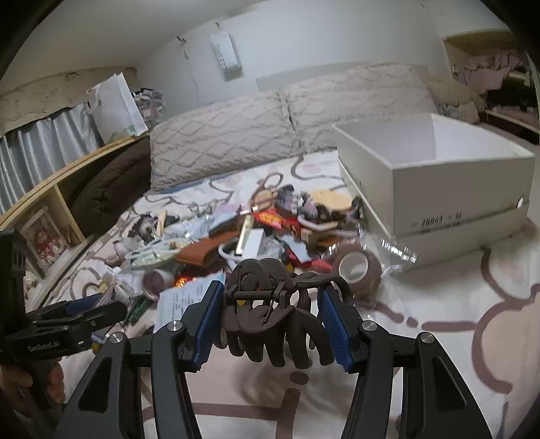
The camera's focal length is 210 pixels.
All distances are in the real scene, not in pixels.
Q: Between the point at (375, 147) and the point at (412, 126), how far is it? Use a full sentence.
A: The point at (412, 126) and the point at (375, 147) are 4.4 inches apart.
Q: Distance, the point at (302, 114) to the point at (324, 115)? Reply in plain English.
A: Straight-line distance, the point at (302, 114) to the point at (324, 115): 3.6 inches.
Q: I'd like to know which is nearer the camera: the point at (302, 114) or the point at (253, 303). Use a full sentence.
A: Between the point at (302, 114) and the point at (253, 303), the one that comes first in depth is the point at (253, 303).
